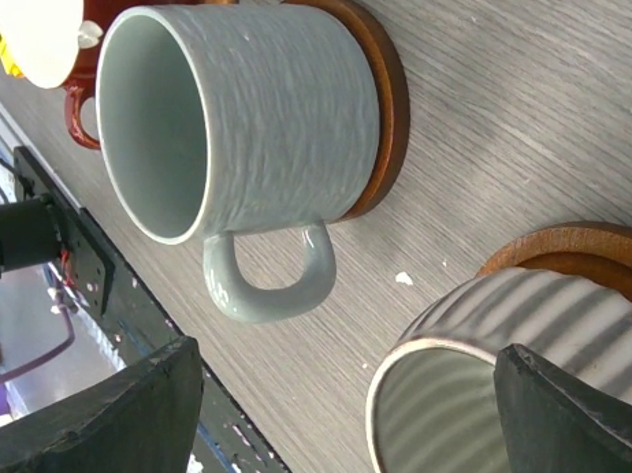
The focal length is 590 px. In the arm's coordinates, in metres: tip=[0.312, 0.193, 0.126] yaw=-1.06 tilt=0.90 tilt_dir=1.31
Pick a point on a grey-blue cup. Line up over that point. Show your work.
Grey-blue cup: at (235, 82)
Spot straight below the gripper: (446, 309)
Offset right in the picture ≈ -0.084 m
Offset up in the picture ≈ 0.067 m
Picture right, in the arm's axes = (cos(yaw), sin(yaw)) = (cos(-1.06), sin(-1.06)) = (0.489, -0.872)
Picture up, in the arm's axes = (-sin(yaw), cos(yaw)) = (0.872, 0.489)
Move = offset right * picture right + offset up * picture up = -0.084 * (0.489, -0.872) + 0.067 * (0.872, 0.489) = (0.017, 0.106) m
Goal = tip + move = (0.312, 0.193) + (0.017, 0.106) = (0.329, 0.299) m
Length of the move = sqrt(0.017^2 + 0.106^2) = 0.107 m
Lined up before moving (within 0.02 m)? 0.107 >= 0.02, so no
